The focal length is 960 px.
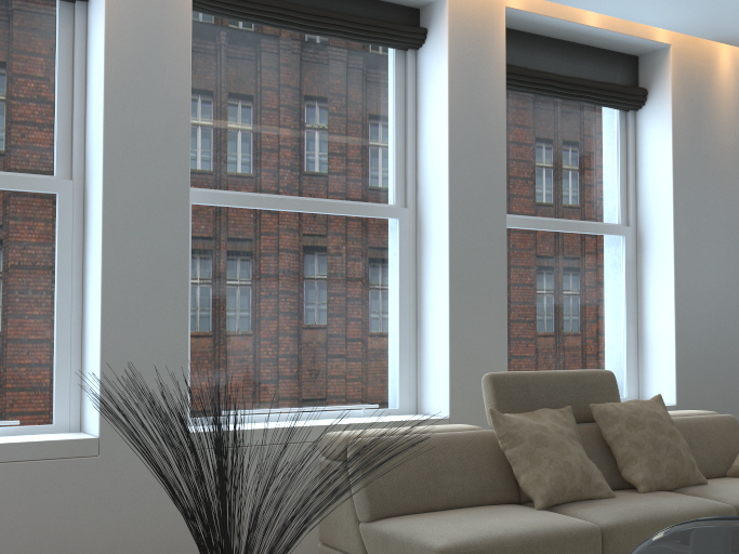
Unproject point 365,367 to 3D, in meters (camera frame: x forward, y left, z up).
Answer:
(5.29, 0.02, -0.50)

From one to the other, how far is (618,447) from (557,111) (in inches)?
99.3

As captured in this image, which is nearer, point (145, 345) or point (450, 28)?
point (145, 345)

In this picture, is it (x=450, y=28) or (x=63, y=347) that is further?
(x=450, y=28)

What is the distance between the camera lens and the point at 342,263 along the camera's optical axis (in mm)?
5251

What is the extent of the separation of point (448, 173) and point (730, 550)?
12.8ft

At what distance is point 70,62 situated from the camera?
4.63 m

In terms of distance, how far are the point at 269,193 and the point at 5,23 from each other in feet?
4.83

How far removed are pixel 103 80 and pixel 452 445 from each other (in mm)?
2231

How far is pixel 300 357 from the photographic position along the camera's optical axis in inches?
201

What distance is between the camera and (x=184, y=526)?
440cm

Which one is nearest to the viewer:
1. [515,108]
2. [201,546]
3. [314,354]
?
[201,546]

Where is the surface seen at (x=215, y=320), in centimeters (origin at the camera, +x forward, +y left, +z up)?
(488, 77, -22)

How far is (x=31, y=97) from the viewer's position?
4.54m

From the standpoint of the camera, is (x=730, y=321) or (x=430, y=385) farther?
(x=730, y=321)

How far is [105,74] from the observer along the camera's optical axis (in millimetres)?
4343

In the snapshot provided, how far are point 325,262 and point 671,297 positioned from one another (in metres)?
2.35

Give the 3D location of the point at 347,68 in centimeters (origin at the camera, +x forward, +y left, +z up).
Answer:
(538, 12, 116)

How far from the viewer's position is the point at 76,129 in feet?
15.1

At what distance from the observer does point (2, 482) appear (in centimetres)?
404

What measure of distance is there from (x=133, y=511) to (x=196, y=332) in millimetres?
946

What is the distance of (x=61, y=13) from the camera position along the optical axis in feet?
15.2

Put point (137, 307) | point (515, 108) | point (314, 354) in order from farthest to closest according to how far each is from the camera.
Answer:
point (515, 108), point (314, 354), point (137, 307)
